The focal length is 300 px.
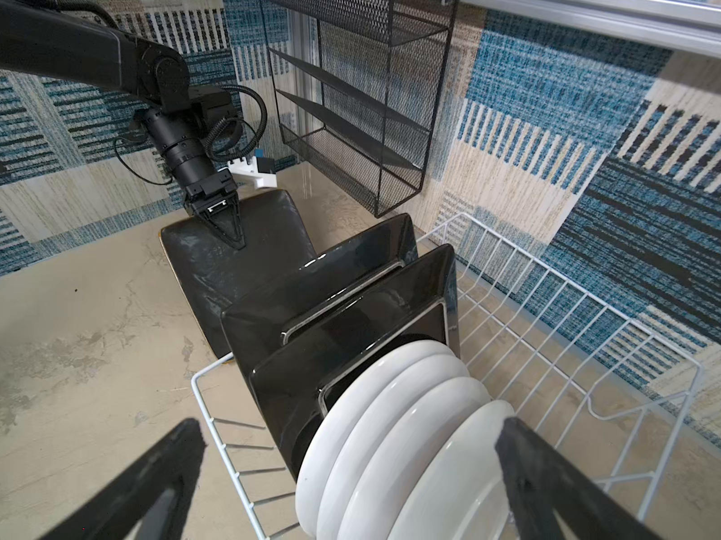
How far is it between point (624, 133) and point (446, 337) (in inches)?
12.60

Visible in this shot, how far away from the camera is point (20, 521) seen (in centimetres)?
30.2

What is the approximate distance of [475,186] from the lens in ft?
1.78

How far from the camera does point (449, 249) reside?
0.952 feet

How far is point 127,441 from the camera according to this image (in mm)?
357

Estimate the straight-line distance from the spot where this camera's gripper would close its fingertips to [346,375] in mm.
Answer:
144

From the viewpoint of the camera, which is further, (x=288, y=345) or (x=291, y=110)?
(x=291, y=110)

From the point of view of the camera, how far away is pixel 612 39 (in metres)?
0.34

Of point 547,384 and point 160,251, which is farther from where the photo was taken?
point 160,251

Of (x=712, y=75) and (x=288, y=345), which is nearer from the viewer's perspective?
(x=288, y=345)

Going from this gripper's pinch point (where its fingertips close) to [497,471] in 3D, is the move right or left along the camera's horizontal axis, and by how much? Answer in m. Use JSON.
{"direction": "right", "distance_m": 0.105}

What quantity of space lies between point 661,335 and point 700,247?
0.13 metres

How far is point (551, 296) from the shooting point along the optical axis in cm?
51.6

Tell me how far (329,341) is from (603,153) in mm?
414

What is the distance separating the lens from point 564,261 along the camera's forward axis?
0.48m

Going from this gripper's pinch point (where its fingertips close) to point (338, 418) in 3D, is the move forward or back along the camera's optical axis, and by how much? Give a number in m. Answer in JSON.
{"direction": "forward", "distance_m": 0.131}

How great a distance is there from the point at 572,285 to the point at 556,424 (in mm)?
195

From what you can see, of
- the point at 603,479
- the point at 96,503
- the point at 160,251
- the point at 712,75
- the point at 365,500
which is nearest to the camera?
the point at 96,503

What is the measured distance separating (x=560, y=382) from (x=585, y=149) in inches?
11.97

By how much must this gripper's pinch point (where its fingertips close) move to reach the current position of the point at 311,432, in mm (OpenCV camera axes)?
(-34, 66, 137)

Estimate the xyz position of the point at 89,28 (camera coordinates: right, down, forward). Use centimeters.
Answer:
(-26.7, -22.3, 28.7)

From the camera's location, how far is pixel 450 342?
1.052 ft

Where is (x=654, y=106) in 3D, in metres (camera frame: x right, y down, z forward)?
(0.322, -0.169, 0.342)

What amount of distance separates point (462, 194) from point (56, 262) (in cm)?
74.1

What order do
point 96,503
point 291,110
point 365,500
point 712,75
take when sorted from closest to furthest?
point 96,503 < point 365,500 < point 712,75 < point 291,110

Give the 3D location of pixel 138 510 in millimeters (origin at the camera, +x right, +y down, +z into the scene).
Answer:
(-50, 51, 67)

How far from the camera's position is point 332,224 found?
2.125 feet
